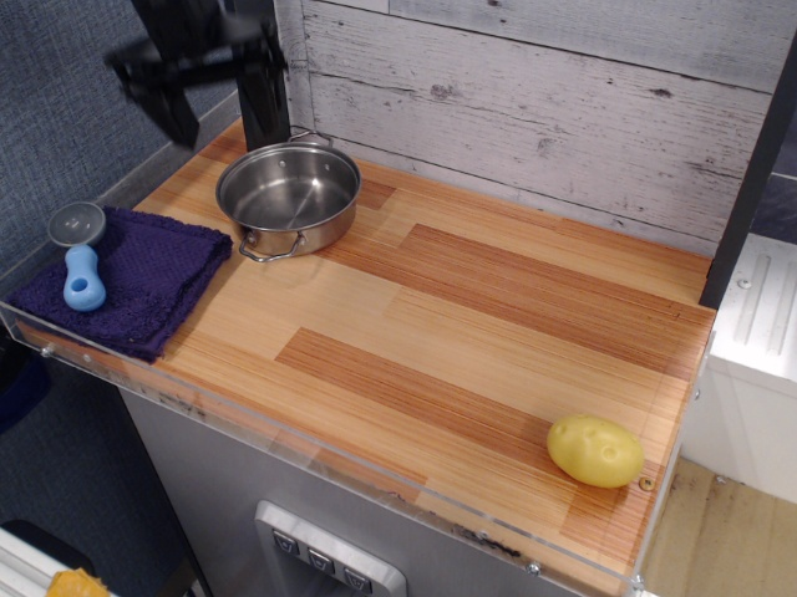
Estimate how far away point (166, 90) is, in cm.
44.4
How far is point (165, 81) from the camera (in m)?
0.438
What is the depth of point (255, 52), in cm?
42.3
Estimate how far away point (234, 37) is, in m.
0.414
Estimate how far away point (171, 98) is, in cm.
45.4
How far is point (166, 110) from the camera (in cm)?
44.5
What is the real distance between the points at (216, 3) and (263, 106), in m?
0.063
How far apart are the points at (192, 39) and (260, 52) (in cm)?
3.7
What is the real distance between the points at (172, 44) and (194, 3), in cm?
2.5
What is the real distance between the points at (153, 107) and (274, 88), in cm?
7.2
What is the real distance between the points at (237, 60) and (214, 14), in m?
0.028
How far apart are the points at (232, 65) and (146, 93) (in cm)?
5.2
